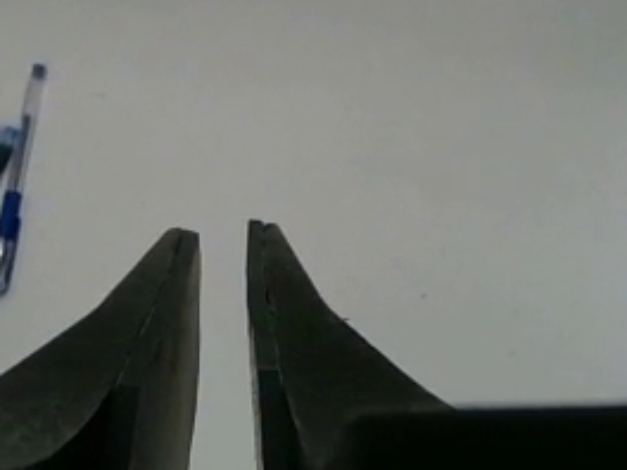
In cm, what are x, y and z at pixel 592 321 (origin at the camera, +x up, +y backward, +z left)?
(-3.6, -41.7, -11.9)

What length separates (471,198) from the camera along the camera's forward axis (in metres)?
0.451

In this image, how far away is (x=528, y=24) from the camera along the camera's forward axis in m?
0.461

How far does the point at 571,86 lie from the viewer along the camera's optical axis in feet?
1.462

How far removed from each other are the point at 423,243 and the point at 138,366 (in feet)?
1.215

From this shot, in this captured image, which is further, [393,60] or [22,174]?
[22,174]

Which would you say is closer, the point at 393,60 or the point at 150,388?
the point at 150,388

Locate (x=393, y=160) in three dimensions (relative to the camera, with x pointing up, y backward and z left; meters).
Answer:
(0.038, -0.471, -0.039)

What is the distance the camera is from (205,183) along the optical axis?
1.672ft

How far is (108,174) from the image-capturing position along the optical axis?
1.761ft

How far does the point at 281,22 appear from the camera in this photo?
0.517 metres

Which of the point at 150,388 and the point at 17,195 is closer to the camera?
the point at 150,388

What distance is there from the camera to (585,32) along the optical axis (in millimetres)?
449

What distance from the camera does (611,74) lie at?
1.443 feet

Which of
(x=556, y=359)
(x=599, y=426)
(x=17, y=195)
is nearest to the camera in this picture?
(x=599, y=426)

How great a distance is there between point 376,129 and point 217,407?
0.160 meters

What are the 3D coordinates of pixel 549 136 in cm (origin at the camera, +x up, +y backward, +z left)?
(4.7, -44.3, -11.0)

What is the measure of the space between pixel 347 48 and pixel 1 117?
0.233 meters

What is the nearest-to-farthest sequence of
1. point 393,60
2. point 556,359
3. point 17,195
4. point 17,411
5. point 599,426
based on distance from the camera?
point 599,426, point 17,411, point 556,359, point 393,60, point 17,195

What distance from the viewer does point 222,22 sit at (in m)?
0.534

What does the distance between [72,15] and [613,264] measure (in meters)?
0.359

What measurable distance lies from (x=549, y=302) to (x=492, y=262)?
3.1cm

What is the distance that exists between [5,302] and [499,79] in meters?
0.304
